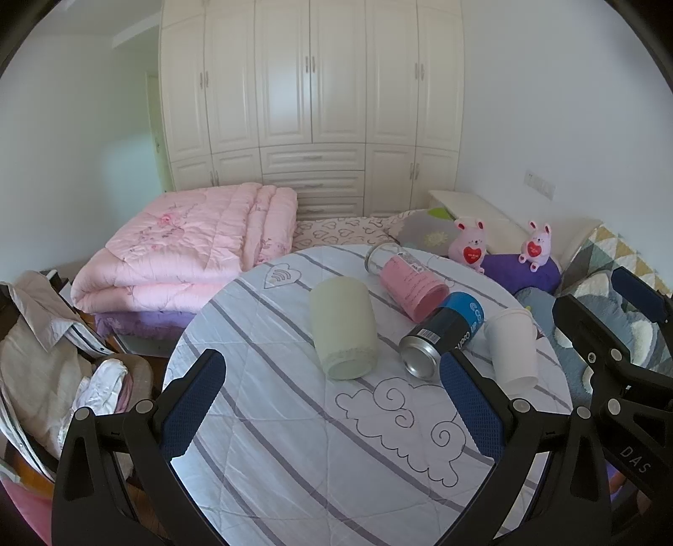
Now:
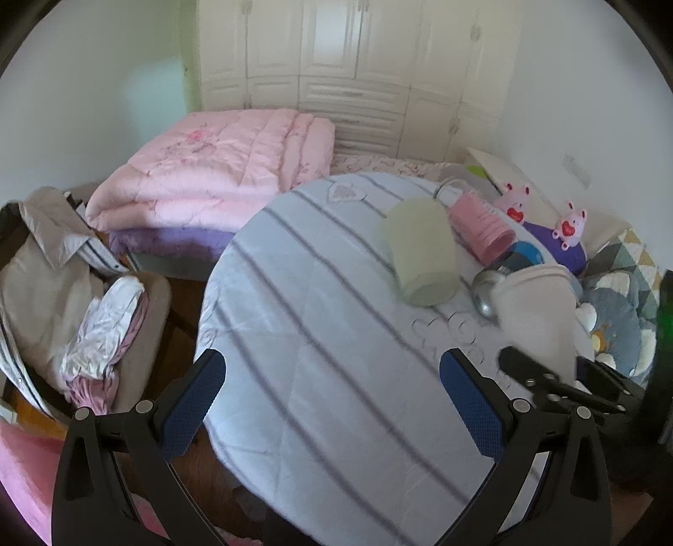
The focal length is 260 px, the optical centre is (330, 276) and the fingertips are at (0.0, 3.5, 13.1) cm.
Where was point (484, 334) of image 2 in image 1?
[416, 396]
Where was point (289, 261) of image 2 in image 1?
[227, 350]
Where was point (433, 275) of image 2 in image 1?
[344, 353]
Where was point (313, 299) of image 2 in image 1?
[247, 383]
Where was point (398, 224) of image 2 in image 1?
[313, 307]
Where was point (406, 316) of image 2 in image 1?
[330, 391]
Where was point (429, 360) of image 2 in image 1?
[352, 430]
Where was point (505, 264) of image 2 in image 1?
[428, 325]
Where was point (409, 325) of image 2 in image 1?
[332, 399]
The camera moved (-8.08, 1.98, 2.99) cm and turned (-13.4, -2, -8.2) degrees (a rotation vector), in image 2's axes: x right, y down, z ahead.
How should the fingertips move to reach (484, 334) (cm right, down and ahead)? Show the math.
Same point in image 1: (416, 396)
Lens distortion: too large to triangulate
Estimated depth ≈ 24.3 cm
Right of the camera ≈ 16.8 cm
Down from the camera ≈ 6.4 cm
From the fingertips = (right, down, depth) - fingertips = (16.8, 6.4, 24.3) - (0.0, 3.5, 13.1) = (16.8, 2.9, 11.2) cm
Would closing now pinch that exact spot? no
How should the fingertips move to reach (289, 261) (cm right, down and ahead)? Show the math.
Same point in image 1: (227, 350)
Lens distortion: too large to triangulate
Estimated depth ≈ 28.9 cm
Right of the camera = (x - centre x) · depth / focal length = (289 - 330) · 28.9 / 260 = -4.6 cm
Down from the camera = (y - centre y) · depth / focal length = (261 - 276) · 28.9 / 260 = -1.7 cm
From the fingertips = (right, down, depth) - fingertips = (-4.6, -1.7, 28.9) - (0.0, 3.5, 13.1) = (-4.6, -5.2, 15.8) cm
Would closing now pinch that exact spot? no
